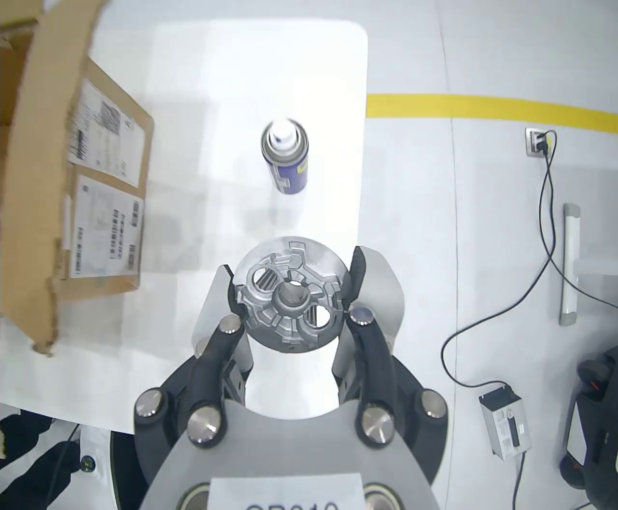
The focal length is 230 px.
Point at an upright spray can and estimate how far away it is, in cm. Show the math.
Position in the image: (286, 157)
Opposite edges: (263, 155), (307, 155)
Span in the image = 307 - 263 = 44 px
Physical span ≈ 4.1 cm
Depth = focal length * physical span / span in the image = 230 * 4.1 / 44 = 21.4 cm
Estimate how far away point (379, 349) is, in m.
0.075
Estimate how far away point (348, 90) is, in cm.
30.2
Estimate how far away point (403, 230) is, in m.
0.858
